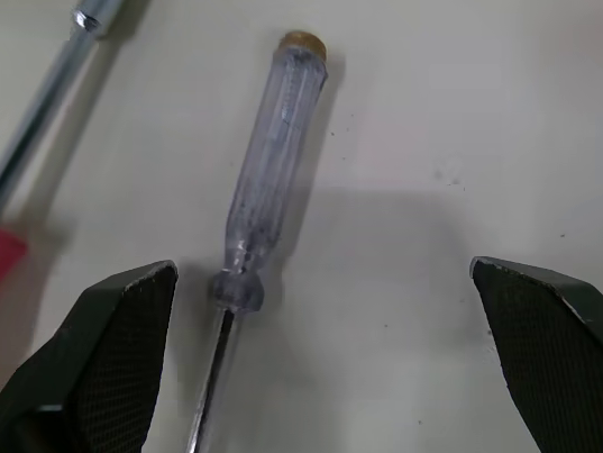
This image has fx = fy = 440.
Query: Report the depth value at the point at (93, 129).
Result: That's 11.2 cm.
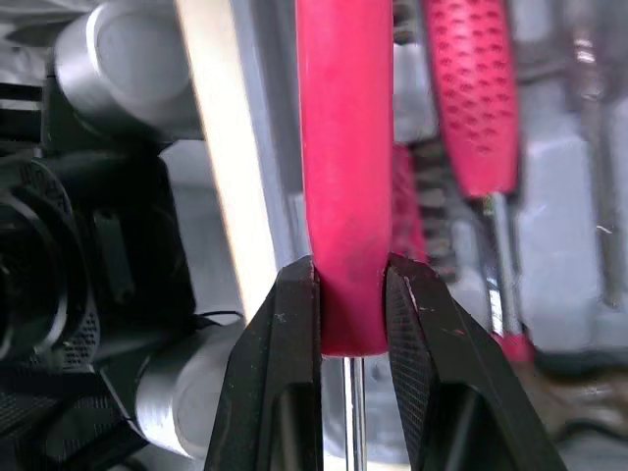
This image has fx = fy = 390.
Query: Report the depth value at the screwdriver at (342, 147).
Result: That's 8.0 cm.
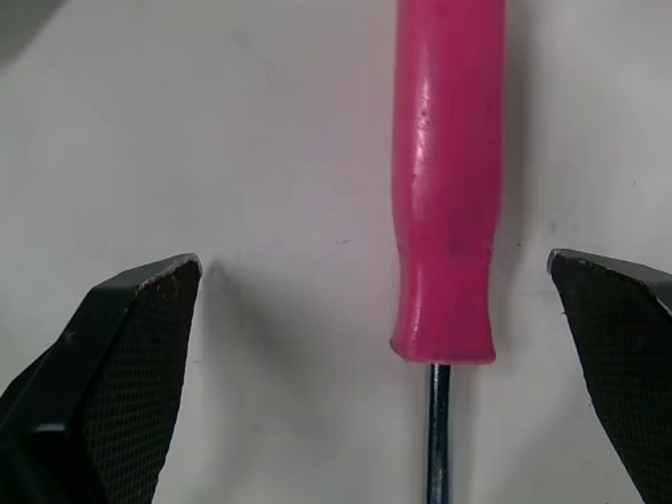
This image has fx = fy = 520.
Query: Report the depth value at the point at (535, 50).
Result: That's 11.0 cm.
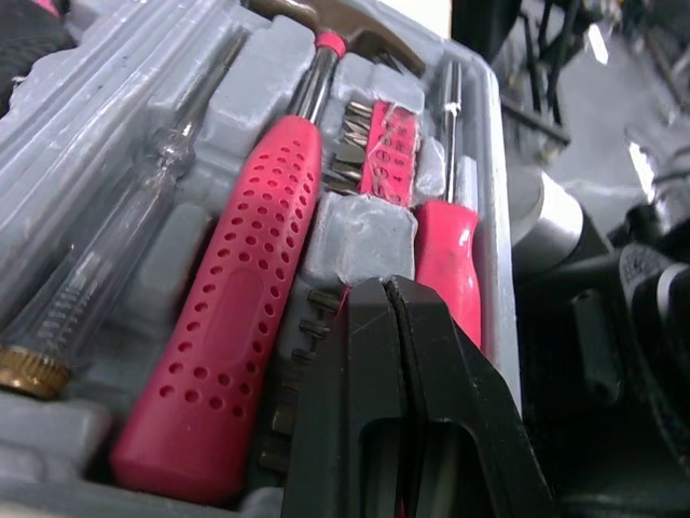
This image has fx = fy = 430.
Query: Report the depth value at the hammer handle at (233, 324).
Result: That's 8.9 cm.
